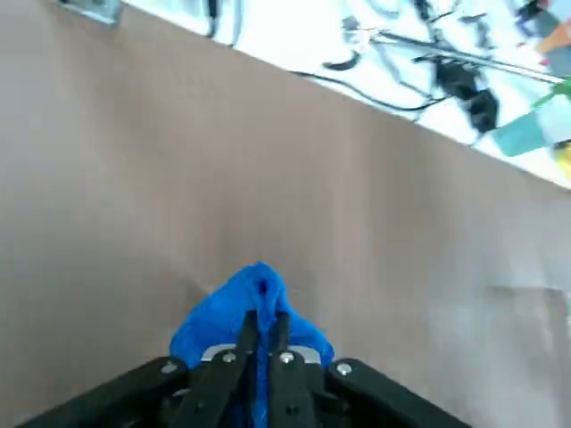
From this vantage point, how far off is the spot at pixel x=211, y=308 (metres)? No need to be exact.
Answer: Somewhere near 0.16 metres.
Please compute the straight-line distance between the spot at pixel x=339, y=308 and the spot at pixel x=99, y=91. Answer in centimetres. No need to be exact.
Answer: 31 centimetres
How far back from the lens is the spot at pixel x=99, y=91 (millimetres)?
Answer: Roughly 298 millimetres from the viewpoint.
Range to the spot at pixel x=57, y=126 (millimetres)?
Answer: Roughly 272 millimetres from the viewpoint.
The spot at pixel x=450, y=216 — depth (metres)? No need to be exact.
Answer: Its depth is about 0.54 metres.
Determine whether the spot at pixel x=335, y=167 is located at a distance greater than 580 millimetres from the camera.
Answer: no
